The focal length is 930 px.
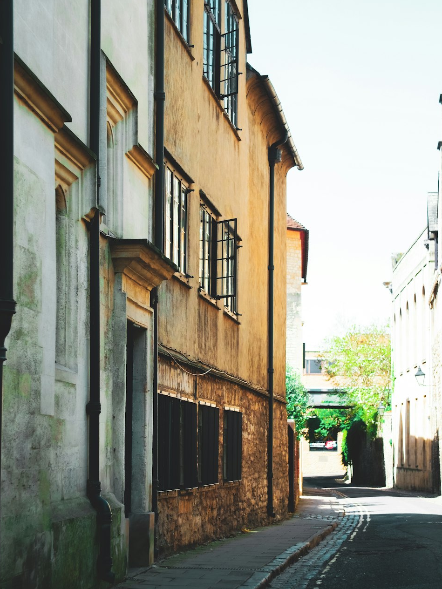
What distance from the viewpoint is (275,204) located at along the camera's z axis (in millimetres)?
23226

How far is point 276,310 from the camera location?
918 inches

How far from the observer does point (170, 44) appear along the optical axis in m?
12.8

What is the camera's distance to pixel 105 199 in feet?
31.8

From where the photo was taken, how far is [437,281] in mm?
35203

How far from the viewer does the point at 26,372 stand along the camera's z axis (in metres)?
6.54

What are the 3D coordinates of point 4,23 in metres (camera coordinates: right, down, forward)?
(-1.40, -1.75, 6.01)

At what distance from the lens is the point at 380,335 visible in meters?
64.2

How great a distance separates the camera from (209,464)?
14731 millimetres

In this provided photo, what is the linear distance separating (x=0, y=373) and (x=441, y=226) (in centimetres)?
3076

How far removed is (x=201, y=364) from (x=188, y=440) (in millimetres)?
1565

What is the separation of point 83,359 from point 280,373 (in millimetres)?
15415

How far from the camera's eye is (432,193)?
3947cm

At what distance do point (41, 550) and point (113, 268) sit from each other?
3.49 meters

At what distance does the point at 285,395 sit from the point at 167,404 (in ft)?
40.8

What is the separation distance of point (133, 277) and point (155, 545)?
134 inches

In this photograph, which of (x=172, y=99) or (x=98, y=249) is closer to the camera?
(x=98, y=249)

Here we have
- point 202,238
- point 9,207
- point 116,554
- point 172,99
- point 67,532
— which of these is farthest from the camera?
point 202,238

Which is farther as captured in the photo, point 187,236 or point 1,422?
point 187,236

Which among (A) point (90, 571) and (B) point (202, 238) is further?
(B) point (202, 238)

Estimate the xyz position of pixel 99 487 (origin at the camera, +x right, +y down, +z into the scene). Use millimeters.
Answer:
(-1118, 1777, 8557)

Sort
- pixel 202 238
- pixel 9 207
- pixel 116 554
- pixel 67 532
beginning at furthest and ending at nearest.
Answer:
pixel 202 238
pixel 116 554
pixel 67 532
pixel 9 207

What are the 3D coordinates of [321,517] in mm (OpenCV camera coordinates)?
(2426, 5406, 22533)
